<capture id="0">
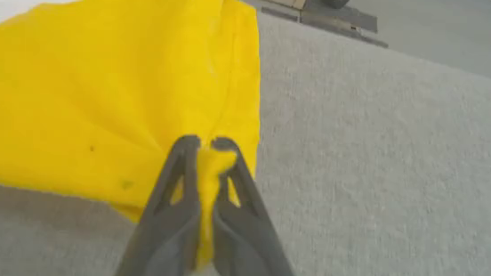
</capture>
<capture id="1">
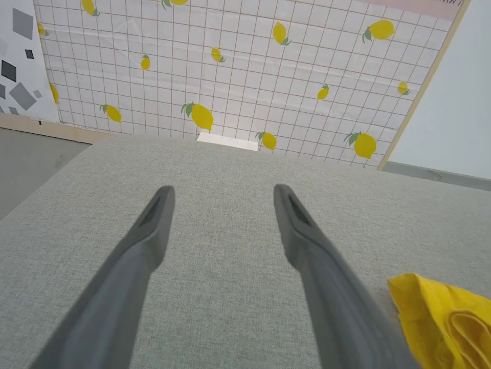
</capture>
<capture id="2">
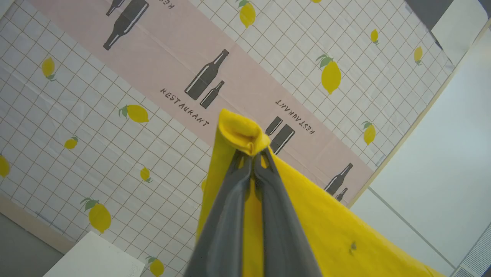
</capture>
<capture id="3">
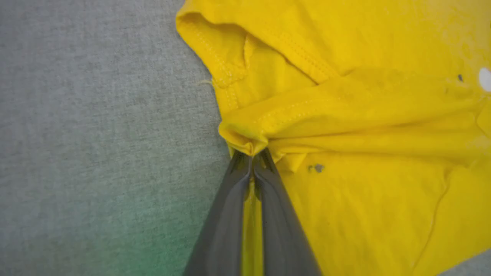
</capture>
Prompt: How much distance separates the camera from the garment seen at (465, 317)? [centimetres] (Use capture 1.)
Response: 18.3

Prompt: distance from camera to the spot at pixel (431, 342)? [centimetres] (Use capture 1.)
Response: 18.7

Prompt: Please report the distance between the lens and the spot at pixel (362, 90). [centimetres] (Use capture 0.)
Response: 28.5

